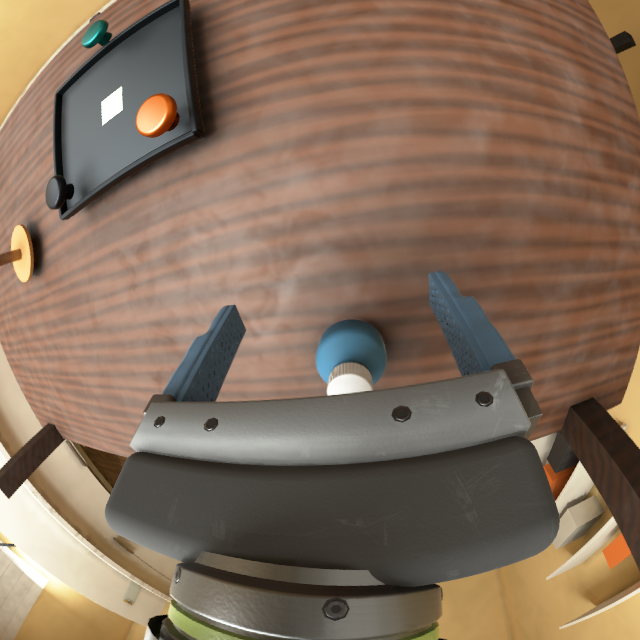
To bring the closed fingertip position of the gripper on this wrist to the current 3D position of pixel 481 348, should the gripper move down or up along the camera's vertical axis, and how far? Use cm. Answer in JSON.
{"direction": "down", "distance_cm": 2.0}

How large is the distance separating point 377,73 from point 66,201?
0.345 m

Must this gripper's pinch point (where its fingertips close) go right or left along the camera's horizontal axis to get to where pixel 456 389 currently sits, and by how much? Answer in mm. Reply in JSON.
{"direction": "right", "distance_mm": 28}

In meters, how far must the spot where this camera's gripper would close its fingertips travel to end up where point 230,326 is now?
0.058

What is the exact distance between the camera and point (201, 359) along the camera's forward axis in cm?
11.9

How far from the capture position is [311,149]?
0.188 metres

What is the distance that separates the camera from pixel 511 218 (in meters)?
0.184

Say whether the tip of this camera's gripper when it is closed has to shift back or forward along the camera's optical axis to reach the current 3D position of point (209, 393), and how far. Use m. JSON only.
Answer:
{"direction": "back", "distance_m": 0.037}

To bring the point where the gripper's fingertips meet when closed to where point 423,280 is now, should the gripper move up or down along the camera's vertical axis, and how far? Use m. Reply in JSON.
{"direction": "up", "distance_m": 0.023}

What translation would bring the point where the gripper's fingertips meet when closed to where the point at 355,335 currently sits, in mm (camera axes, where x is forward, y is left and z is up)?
(57, -21, -22)

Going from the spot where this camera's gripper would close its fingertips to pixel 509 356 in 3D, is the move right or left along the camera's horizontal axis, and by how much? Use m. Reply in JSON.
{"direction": "right", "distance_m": 0.059}

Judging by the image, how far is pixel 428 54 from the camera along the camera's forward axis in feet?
0.463

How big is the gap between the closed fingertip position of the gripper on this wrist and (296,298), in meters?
0.084

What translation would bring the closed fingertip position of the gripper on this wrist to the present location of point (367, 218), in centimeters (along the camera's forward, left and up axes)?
(4.9, -3.1, 6.9)

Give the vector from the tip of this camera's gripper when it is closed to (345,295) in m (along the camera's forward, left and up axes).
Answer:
(0.074, -0.015, 0.011)

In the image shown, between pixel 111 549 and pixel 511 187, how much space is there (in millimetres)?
2649

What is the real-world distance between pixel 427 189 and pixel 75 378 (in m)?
0.552

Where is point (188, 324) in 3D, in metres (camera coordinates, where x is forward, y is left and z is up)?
(0.257, 0.133, -0.005)

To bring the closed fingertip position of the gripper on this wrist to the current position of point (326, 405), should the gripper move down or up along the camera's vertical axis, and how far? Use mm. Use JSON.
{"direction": "down", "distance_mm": 31}

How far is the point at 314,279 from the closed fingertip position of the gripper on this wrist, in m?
0.076
